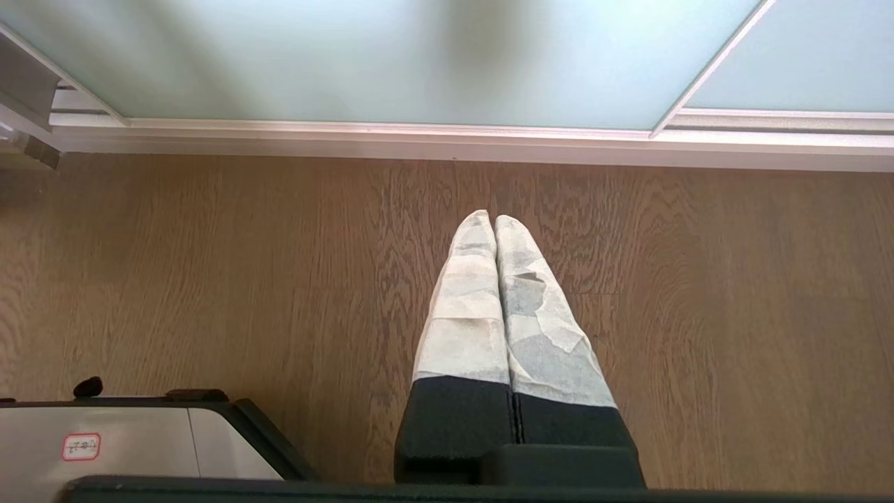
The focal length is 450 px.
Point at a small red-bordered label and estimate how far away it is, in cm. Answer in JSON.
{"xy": [81, 447], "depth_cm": 41.6}
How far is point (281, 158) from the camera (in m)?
0.78
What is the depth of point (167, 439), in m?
0.42
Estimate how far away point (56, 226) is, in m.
0.74
